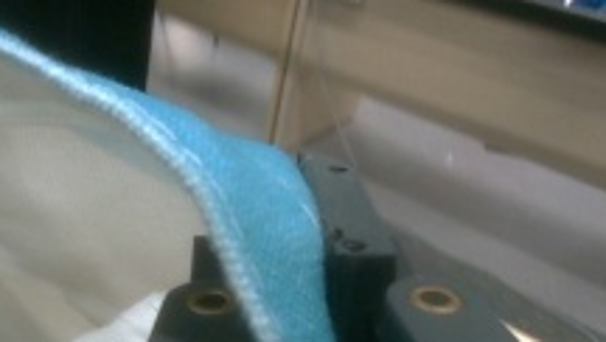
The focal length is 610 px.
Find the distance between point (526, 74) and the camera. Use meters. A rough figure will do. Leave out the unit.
1.57
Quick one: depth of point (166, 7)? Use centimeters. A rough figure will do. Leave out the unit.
205
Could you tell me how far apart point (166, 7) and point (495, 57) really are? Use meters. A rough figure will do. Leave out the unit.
1.09
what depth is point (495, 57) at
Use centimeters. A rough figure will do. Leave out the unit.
159
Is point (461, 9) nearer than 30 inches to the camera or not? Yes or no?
no
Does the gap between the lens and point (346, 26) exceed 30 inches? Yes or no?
yes
